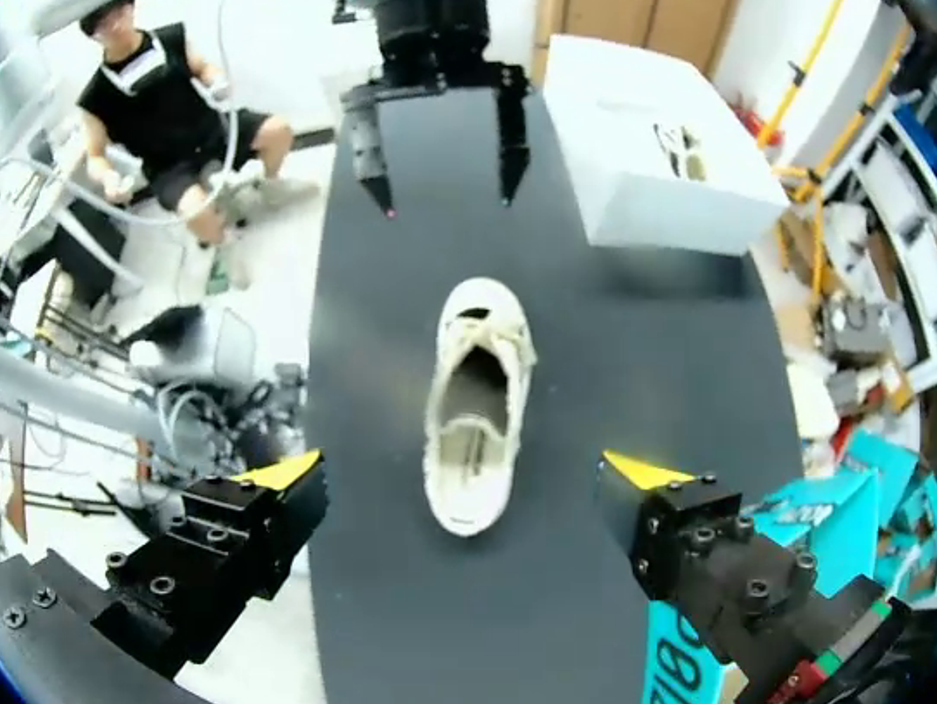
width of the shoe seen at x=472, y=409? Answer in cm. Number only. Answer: 8.1
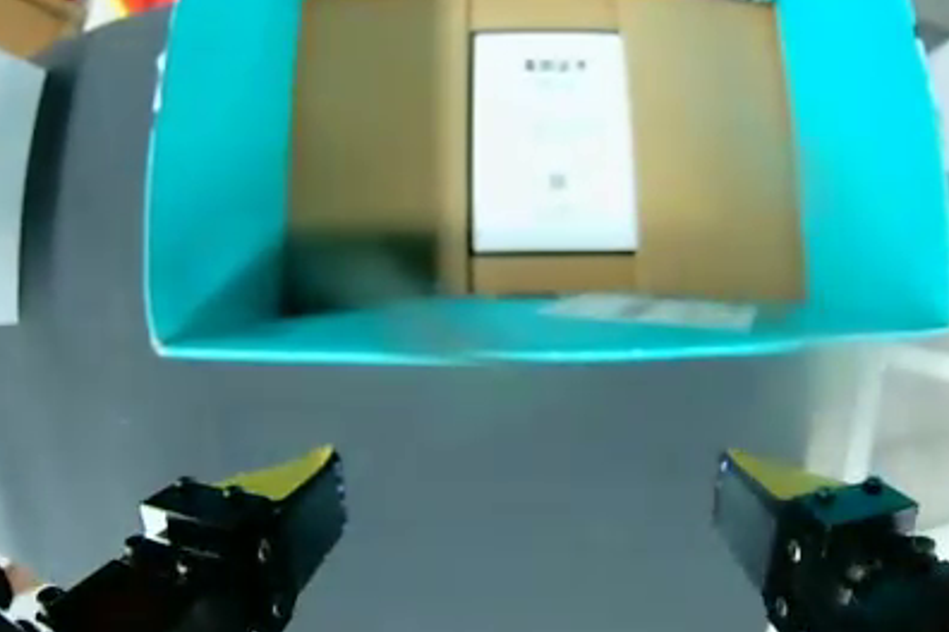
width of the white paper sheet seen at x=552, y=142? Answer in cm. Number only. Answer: 11.5
